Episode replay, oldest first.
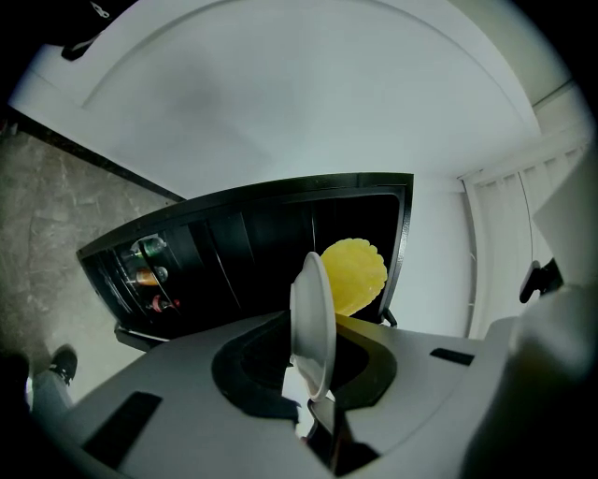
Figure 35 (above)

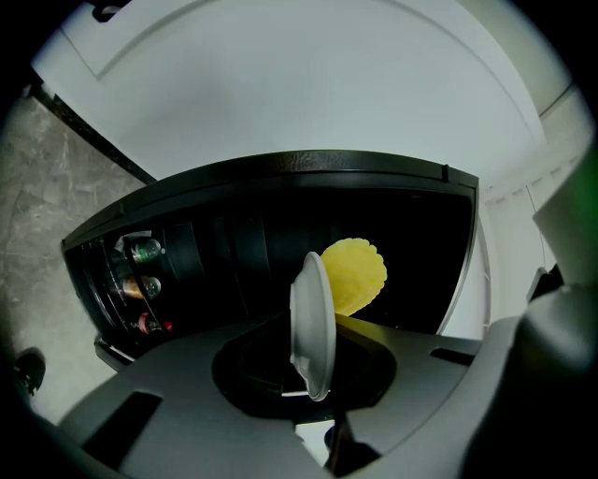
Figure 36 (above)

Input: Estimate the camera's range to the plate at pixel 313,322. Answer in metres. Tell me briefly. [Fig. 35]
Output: I'd estimate 0.079 meters.
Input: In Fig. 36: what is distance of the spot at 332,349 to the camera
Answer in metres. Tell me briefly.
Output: It's roughly 0.059 meters from the lens.
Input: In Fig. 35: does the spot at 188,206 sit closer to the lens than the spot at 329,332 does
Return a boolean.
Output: false
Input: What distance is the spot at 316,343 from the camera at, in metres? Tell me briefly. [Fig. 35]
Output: About 0.074 meters.
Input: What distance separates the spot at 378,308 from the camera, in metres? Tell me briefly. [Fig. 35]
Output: That's 0.300 meters.
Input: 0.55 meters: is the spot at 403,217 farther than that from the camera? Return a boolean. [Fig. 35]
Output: false
